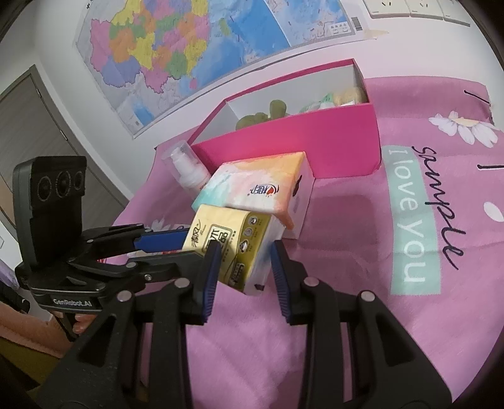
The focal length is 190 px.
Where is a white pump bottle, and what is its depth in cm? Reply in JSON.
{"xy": [186, 167], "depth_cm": 25.0}
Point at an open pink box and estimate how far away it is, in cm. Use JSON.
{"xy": [299, 138], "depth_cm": 19.8}
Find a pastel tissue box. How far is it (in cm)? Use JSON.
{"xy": [261, 189], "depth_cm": 18.7}
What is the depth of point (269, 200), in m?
0.174
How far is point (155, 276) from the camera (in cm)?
10.7
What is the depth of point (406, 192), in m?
0.152
